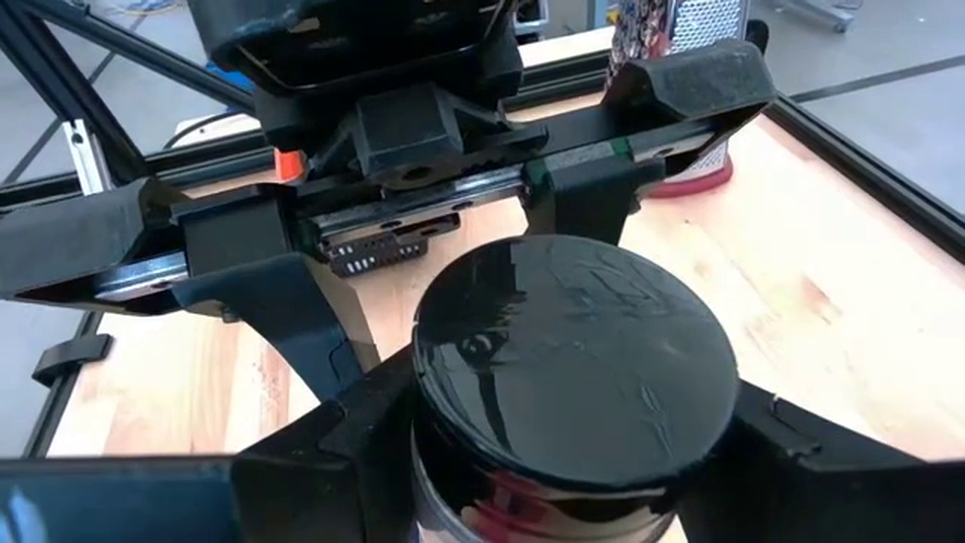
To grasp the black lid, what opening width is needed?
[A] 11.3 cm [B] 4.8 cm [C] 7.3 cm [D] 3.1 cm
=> [B]
